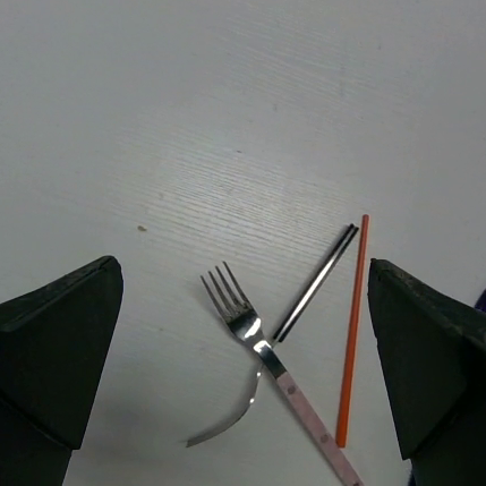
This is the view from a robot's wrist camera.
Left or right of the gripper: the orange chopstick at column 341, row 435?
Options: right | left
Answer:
right
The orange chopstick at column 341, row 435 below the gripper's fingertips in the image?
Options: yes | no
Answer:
yes
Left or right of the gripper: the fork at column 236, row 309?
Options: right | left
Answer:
left
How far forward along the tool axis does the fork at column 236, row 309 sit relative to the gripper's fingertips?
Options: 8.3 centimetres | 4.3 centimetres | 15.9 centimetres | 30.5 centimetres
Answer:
8.3 centimetres
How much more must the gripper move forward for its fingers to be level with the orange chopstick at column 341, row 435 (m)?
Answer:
0.006 metres
